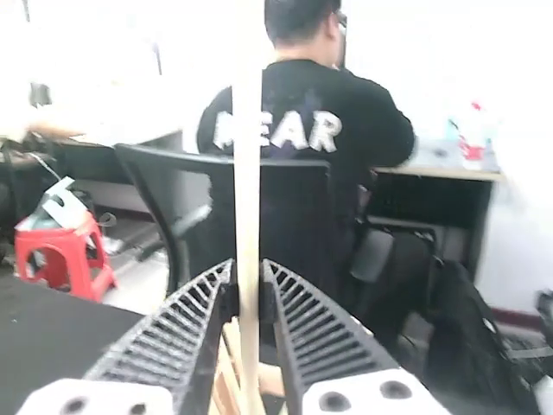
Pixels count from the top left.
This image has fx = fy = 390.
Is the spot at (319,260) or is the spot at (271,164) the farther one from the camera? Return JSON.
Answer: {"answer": "spot at (319,260)"}
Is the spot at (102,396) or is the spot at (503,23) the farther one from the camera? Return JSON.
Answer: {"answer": "spot at (503,23)"}
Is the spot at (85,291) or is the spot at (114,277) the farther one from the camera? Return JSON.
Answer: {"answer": "spot at (114,277)"}
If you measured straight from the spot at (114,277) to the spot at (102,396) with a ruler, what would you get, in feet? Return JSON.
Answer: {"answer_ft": 6.3}
